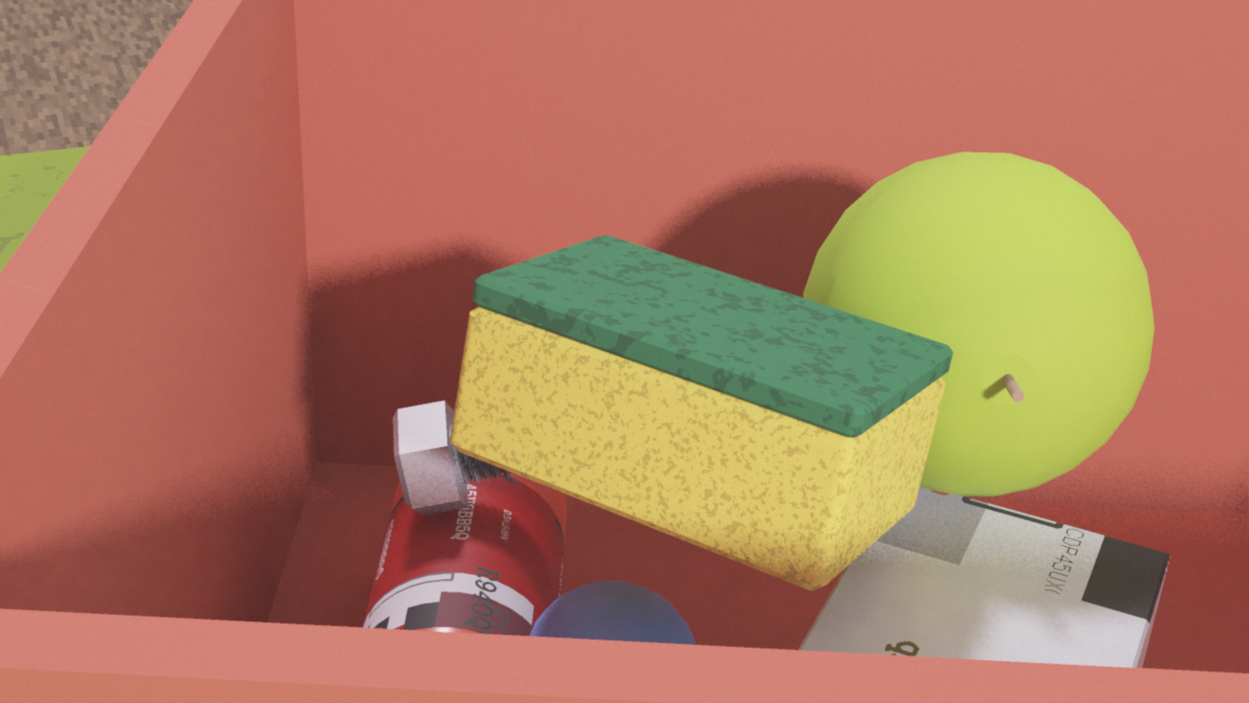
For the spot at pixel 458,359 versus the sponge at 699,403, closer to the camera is the sponge at 699,403.
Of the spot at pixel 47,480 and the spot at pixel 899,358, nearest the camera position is the spot at pixel 47,480.
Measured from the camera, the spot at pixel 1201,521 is 0.53 m away.
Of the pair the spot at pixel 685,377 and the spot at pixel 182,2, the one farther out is the spot at pixel 182,2.
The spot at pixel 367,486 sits 0.53 m from the camera.
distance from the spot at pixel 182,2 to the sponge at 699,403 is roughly 2.77 m
